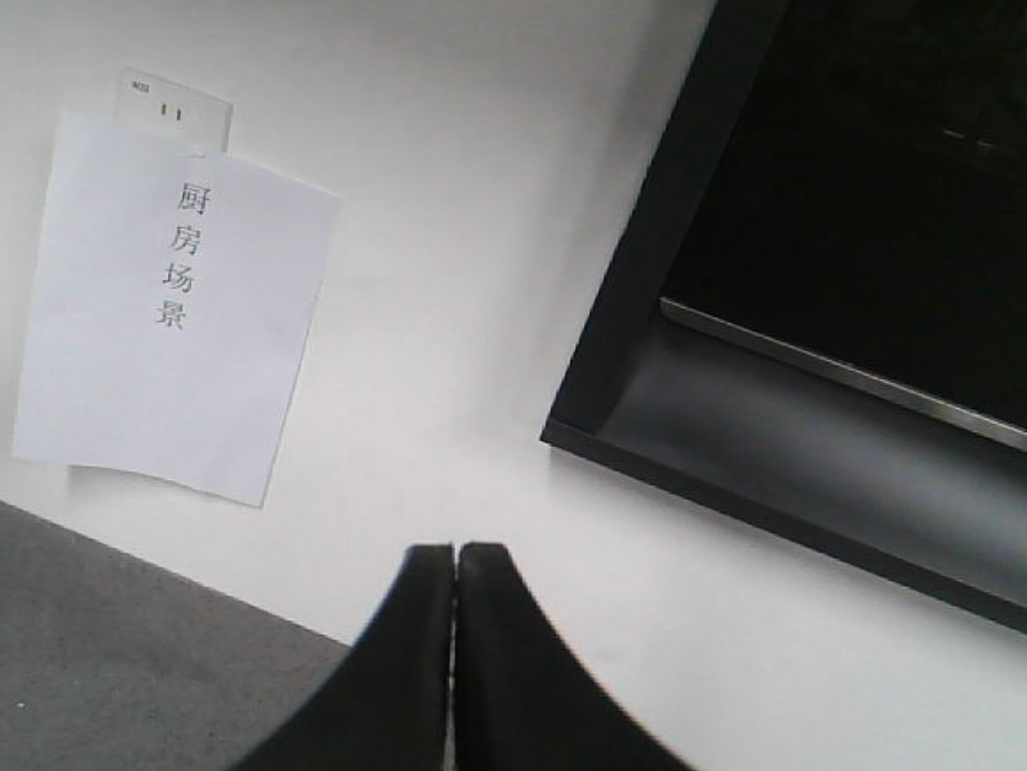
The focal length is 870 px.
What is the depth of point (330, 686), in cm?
8.1
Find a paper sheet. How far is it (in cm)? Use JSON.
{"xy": [183, 261], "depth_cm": 68.7}
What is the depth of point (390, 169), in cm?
64.2
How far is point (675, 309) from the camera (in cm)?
59.4
